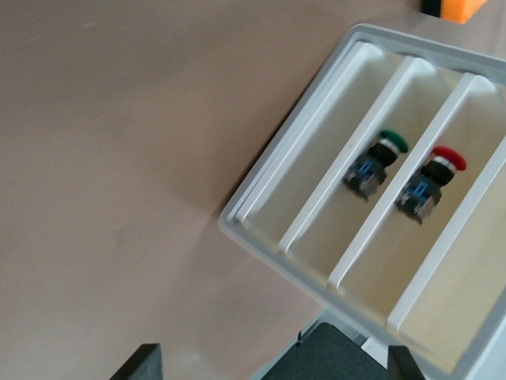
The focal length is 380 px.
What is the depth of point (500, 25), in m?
0.76
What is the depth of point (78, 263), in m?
0.34
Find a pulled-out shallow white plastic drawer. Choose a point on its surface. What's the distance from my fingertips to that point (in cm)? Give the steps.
Where the fingertips would meet: pixel (274, 367), depth ≈ 16.4 cm
Pulled-out shallow white plastic drawer: pixel (432, 286), depth ≈ 33.5 cm
Ahead = object depth - fingertip depth = 33.5 - 16.4 = 17.1 cm
Right of the fingertips ≈ 12.8 cm
Down from the fingertips ≈ -0.6 cm
Distance = sqrt(ahead^2 + right^2 + down^2) = sqrt(17.1^2 + 12.8^2 + (-0.6)^2) = 21.4 cm
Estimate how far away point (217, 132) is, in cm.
37.9
